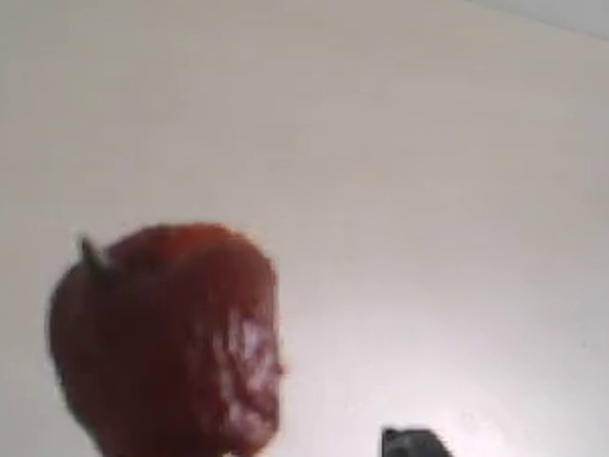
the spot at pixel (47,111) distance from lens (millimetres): 310
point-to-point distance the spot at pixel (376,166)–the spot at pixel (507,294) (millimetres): 112
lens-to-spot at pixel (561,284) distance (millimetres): 555
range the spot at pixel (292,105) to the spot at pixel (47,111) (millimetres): 124
